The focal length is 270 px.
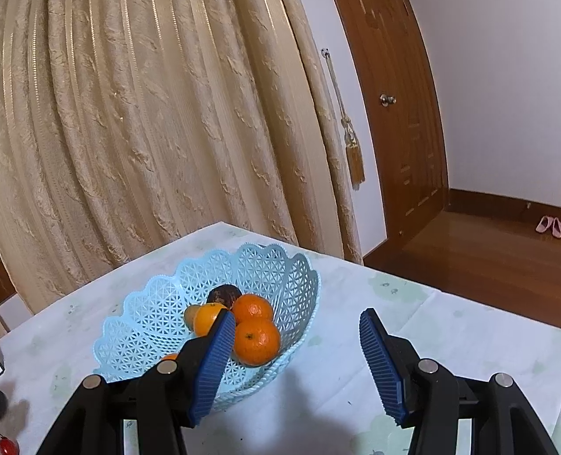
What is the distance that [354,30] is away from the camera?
3.832 feet

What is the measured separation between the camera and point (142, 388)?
61 millimetres

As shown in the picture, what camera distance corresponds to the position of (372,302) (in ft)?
0.777

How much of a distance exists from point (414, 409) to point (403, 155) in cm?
174.4

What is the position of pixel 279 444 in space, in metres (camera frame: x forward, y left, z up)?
(0.132, 0.003, -0.138)

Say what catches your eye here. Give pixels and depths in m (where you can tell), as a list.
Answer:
- wooden floor (517, 275): 1.100 m
- basket (157, 319): 0.266 m
- tomato (8, 449)

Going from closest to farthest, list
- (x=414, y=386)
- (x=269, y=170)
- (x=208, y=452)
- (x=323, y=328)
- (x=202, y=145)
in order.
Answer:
(x=414, y=386) → (x=208, y=452) → (x=323, y=328) → (x=202, y=145) → (x=269, y=170)

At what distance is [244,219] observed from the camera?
0.872m

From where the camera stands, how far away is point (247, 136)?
828 millimetres

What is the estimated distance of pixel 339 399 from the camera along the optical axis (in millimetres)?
153

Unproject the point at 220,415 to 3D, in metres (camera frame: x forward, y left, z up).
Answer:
(0.162, 0.047, -0.139)

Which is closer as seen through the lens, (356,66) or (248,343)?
(248,343)

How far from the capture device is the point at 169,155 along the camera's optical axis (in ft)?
2.502

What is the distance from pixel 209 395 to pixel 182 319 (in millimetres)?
226

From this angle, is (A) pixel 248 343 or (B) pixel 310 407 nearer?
(B) pixel 310 407

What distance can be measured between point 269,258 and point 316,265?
7.4cm

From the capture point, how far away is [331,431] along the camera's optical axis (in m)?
0.131

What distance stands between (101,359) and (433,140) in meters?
2.253
